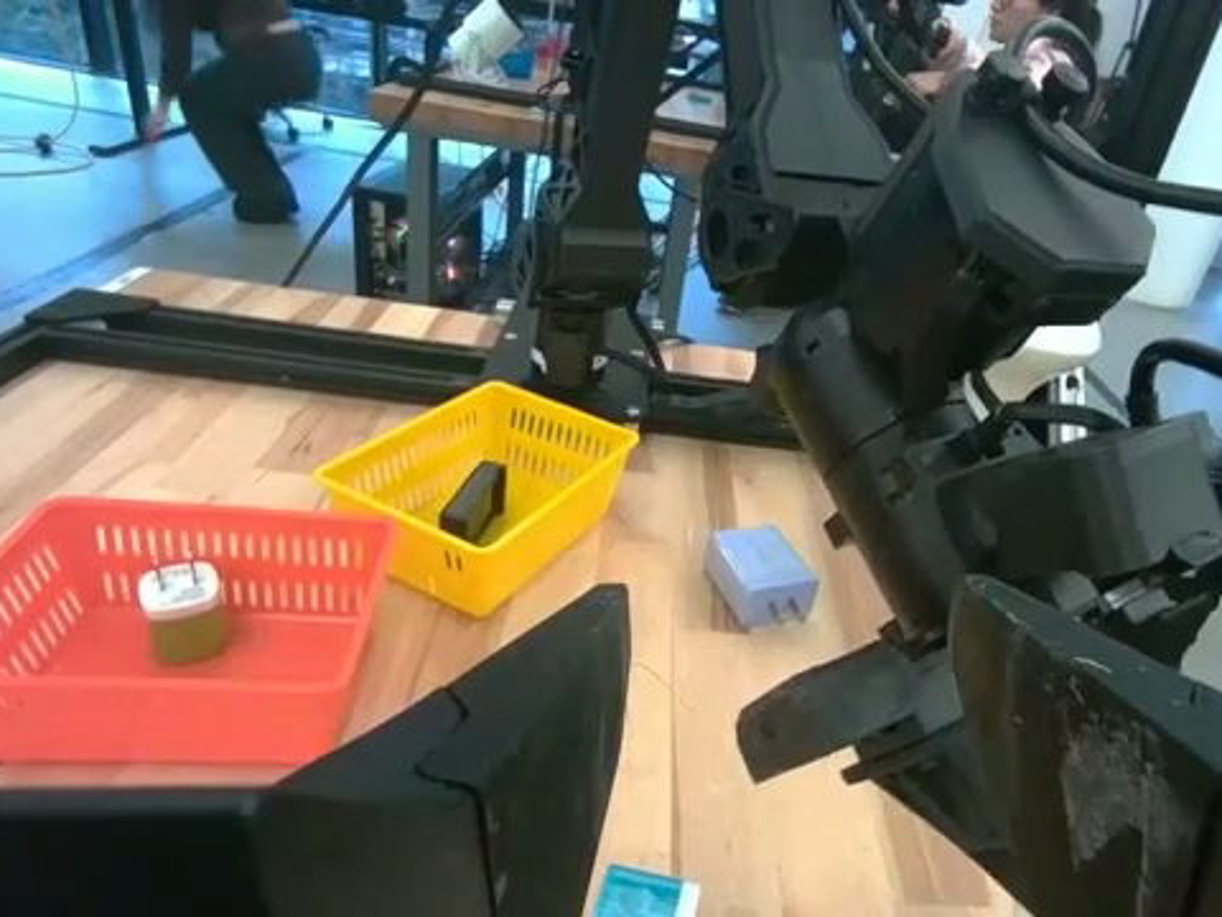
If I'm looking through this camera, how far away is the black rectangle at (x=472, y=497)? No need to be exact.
465 millimetres
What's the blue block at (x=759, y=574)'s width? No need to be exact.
58 millimetres
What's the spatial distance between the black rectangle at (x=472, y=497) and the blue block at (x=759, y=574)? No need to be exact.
167 millimetres
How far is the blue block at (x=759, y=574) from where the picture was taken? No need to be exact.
457 millimetres
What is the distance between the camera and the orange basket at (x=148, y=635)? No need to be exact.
380 millimetres
